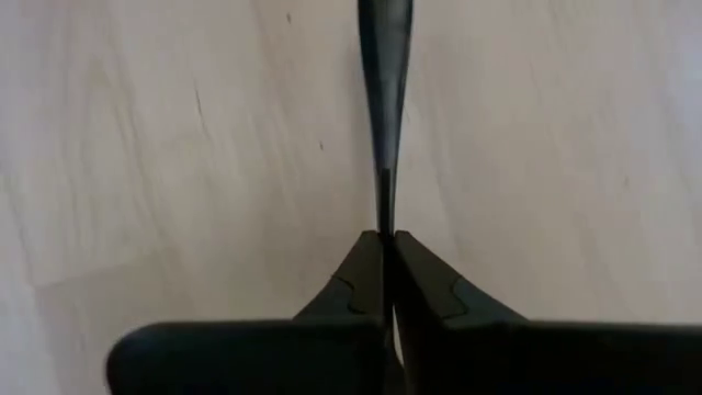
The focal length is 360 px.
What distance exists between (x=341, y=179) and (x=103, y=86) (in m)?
0.088

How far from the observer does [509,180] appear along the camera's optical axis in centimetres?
13.1

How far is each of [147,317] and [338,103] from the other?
9.9cm

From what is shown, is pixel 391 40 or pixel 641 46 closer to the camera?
pixel 391 40

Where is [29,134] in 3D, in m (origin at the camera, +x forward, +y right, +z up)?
(0.119, -0.108, 0.020)

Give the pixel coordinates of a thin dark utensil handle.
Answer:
[383,99]

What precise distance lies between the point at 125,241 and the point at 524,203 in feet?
0.467

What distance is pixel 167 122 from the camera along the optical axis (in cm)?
12.2

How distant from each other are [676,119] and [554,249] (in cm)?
7.2

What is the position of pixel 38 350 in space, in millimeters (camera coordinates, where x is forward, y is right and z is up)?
(117, -103, -51)

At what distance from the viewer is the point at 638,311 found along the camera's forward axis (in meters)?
0.134

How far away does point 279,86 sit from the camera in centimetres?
12.6

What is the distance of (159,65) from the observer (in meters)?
0.123

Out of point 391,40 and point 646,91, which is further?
point 646,91

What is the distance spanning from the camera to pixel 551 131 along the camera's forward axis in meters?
0.133

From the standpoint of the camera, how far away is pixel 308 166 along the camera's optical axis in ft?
0.412

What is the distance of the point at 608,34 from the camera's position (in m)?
0.137
